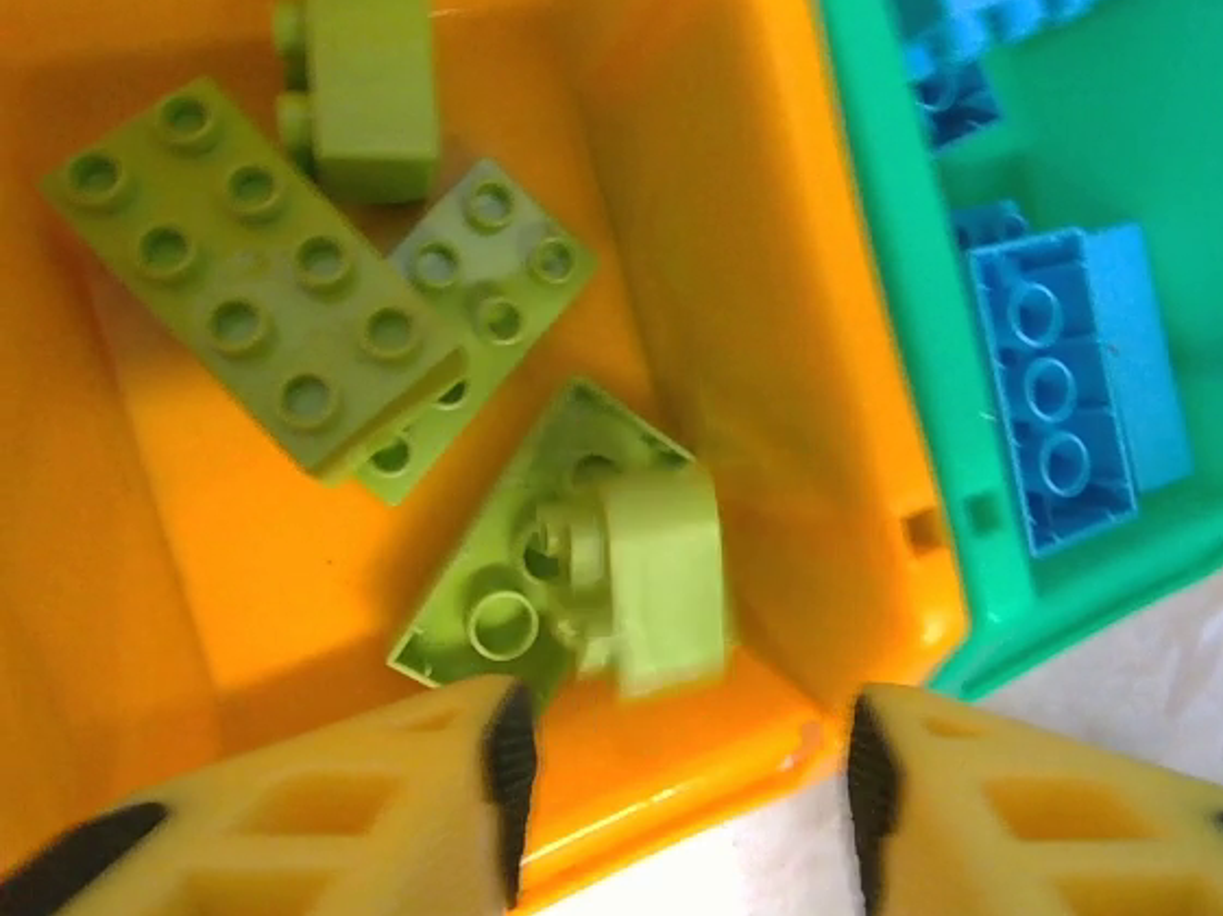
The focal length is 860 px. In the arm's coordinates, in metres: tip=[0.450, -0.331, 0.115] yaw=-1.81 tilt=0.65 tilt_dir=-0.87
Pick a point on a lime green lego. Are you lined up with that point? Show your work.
Lime green lego: at (356, 107)
Where the gripper would land if it went straight down: (539, 617)
Error right in the picture ≈ -0.033 m
Error up in the picture ≈ 0.085 m
Picture right, in the arm's axes = (cos(yaw), sin(yaw)) = (cos(-1.81), sin(-1.81)) = (-0.237, -0.972)
Picture up, in the arm's axes = (-sin(yaw), cos(yaw)) = (0.972, -0.237)
Move = error right * picture right + error up * picture up = -0.033 * (-0.237, -0.972) + 0.085 * (0.972, -0.237) = (0.090, 0.012) m
New position = tip + move = (0.450, -0.331) + (0.090, 0.012) = (0.540, -0.319) m
Distance to move = sqrt(0.090^2 + 0.012^2) = 0.091 m
Lined up (within 0.02 m)? 0.091 >= 0.02, so no
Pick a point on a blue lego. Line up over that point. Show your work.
Blue lego: at (1058, 413)
Where the gripper would land if it went straight down: (539, 617)
Error right in the picture ≈ 0.107 m
Error up in the picture ≈ 0.038 m
Picture right, in the arm's axes = (cos(yaw), sin(yaw)) = (cos(-1.81), sin(-1.81)) = (-0.237, -0.972)
Picture up, in the arm's axes = (-sin(yaw), cos(yaw)) = (0.972, -0.237)
Move = error right * picture right + error up * picture up = 0.107 * (-0.237, -0.972) + 0.038 * (0.972, -0.237) = (0.012, -0.113) m
New position = tip + move = (0.450, -0.331) + (0.012, -0.113) = (0.462, -0.444) m
Distance to move = sqrt(0.012^2 + (-0.113)^2) = 0.114 m
Lined up before the move (within 0.02 m)? 0.114 >= 0.02, so no
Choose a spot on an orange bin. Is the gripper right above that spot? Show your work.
Orange bin: at (206, 603)
Where the gripper would land if it went straight down: (539, 617)
Error right in the picture ≈ -0.055 m
Error up in the picture ≈ 0.002 m
Picture right, in the arm's axes = (cos(yaw), sin(yaw)) = (cos(-1.81), sin(-1.81)) = (-0.237, -0.972)
Picture up, in the arm's axes = (-sin(yaw), cos(yaw)) = (0.972, -0.237)
Move = error right * picture right + error up * picture up = -0.055 * (-0.237, -0.972) + 0.002 * (0.972, -0.237) = (0.015, 0.053) m
New position = tip + move = (0.450, -0.331) + (0.015, 0.053) = (0.465, -0.278) m
Distance to move = sqrt(0.015^2 + 0.053^2) = 0.055 m
Lined up (within 0.02 m)? 0.055 >= 0.02, so no
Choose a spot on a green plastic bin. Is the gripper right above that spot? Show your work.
Green plastic bin: at (1200, 112)
Where the gripper would land if it went straight down: (539, 617)
Error right in the picture ≈ 0.133 m
Error up in the picture ≈ 0.104 m
Picture right, in the arm's axes = (cos(yaw), sin(yaw)) = (cos(-1.81), sin(-1.81)) = (-0.237, -0.972)
Picture up, in the arm's axes = (-sin(yaw), cos(yaw)) = (0.972, -0.237)
Move = error right * picture right + error up * picture up = 0.133 * (-0.237, -0.972) + 0.104 * (0.972, -0.237) = (0.070, -0.154) m
New position = tip + move = (0.450, -0.331) + (0.070, -0.154) = (0.520, -0.485) m
Distance to move = sqrt(0.070^2 + (-0.154)^2) = 0.169 m
Lined up (within 0.02 m)? 0.169 >= 0.02, so no
